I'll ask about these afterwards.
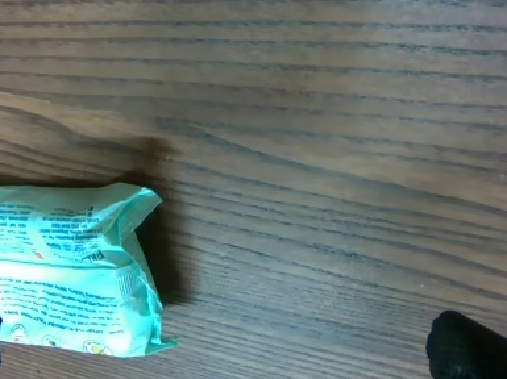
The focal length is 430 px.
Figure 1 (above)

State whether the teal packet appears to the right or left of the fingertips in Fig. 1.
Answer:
Left
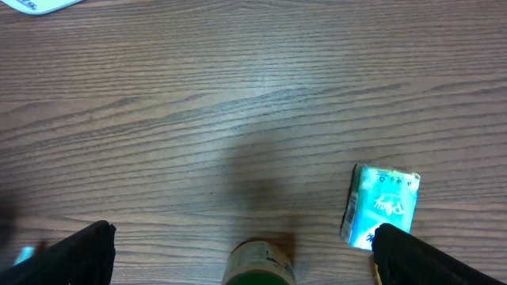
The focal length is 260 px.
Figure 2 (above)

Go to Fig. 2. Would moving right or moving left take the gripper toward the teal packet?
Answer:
Right
